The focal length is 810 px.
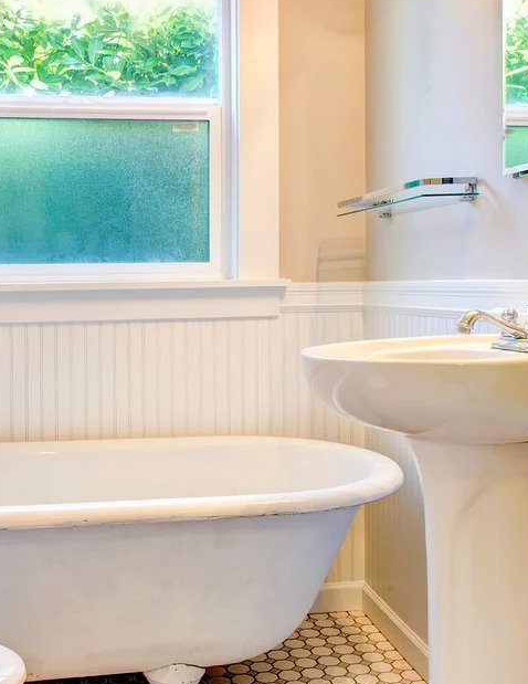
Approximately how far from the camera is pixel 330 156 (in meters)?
2.52

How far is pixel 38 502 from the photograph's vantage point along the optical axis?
220cm

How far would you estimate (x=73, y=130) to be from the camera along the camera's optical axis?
2.42m

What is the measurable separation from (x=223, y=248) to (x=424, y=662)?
1.29 metres

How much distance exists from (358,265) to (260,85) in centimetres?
63

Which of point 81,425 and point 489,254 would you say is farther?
point 81,425

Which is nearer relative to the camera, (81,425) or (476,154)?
(476,154)

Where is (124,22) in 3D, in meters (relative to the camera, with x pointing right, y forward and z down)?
(-0.43, 2.43, -0.98)

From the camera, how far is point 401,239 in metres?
2.28

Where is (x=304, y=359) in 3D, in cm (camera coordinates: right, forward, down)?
(7, 136, 3)

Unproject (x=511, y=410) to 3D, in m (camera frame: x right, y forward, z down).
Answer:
(0.34, 1.16, 0.09)

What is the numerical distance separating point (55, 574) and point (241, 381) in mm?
981

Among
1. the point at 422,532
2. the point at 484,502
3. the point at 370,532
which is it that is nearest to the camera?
the point at 484,502

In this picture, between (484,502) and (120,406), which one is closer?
(484,502)

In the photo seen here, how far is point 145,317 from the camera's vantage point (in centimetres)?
239

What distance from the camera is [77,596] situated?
1.66 m

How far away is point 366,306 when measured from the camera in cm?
253

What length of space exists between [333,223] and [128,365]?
30.2 inches

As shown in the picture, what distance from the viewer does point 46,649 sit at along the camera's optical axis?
1.69 meters

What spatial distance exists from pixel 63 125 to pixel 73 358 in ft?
2.34

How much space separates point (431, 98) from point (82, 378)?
1.24m

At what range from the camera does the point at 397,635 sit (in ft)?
7.65

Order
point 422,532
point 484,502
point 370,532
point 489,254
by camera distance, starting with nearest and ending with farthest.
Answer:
point 484,502
point 489,254
point 422,532
point 370,532
